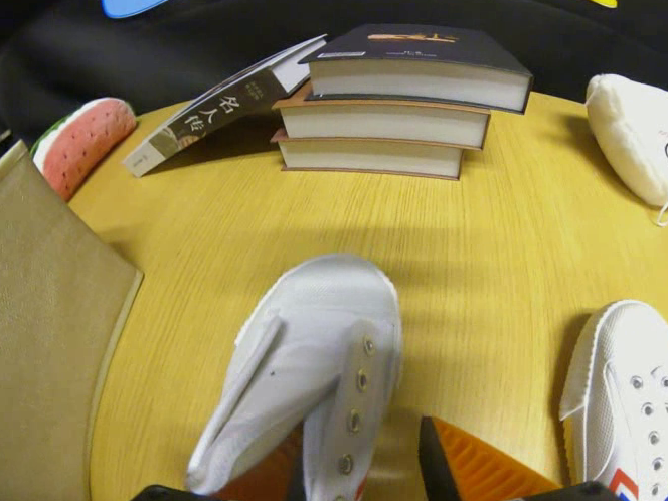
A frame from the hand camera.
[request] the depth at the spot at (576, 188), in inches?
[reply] Approximately 9.8 in.
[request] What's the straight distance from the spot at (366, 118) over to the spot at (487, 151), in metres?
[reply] Roughly 0.139 m in a straight line.
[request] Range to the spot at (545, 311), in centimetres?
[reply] Estimated at 17.6 cm.
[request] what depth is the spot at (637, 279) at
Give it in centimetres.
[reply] That's 17.4 cm.
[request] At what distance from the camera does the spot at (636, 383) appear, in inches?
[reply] I'd say 4.2 in.
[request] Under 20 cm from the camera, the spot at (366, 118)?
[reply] No
